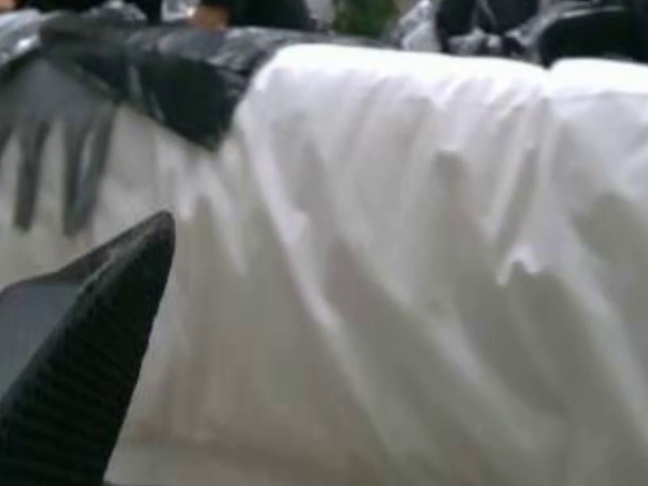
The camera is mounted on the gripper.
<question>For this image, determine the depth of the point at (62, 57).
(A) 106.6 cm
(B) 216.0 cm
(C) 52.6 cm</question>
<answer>C</answer>
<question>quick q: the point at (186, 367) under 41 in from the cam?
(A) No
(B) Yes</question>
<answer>B</answer>
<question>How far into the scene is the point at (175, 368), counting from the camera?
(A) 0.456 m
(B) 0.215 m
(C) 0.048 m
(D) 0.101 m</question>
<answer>A</answer>
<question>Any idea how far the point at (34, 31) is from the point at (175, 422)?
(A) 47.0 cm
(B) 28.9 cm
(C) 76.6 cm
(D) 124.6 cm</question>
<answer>B</answer>
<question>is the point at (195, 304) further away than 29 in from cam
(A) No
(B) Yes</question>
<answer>A</answer>
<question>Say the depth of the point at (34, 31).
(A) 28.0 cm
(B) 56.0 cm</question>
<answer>B</answer>
